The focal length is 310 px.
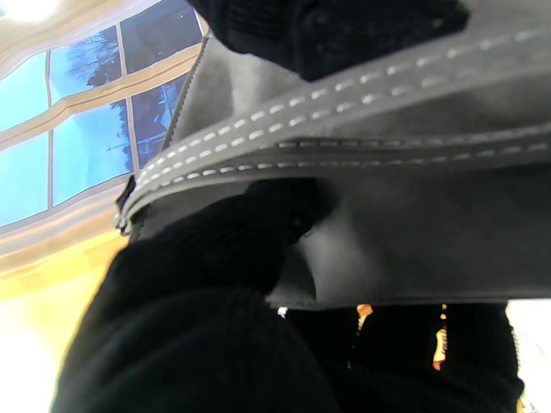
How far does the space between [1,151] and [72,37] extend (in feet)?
1.261

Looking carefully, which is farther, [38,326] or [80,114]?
[80,114]

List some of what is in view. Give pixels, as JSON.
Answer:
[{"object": "zipper", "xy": [124, 222]}]

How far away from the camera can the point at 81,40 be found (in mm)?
902

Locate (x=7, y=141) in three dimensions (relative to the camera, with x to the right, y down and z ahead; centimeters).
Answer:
(-65.8, -16.0, 79.3)

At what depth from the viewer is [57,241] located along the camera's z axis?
2.054ft

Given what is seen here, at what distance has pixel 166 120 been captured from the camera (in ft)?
2.333

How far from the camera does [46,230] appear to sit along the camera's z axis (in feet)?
2.114

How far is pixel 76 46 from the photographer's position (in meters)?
0.894

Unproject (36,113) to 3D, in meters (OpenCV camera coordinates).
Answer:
(-0.604, -0.234, 0.815)

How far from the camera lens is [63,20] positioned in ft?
3.146

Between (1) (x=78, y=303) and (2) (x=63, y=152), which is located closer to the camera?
(1) (x=78, y=303)

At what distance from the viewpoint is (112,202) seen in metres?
0.639

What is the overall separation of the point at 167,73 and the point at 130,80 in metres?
0.100

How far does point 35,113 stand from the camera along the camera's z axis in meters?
0.816

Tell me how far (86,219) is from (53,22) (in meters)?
0.734

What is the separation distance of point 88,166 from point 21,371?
402mm
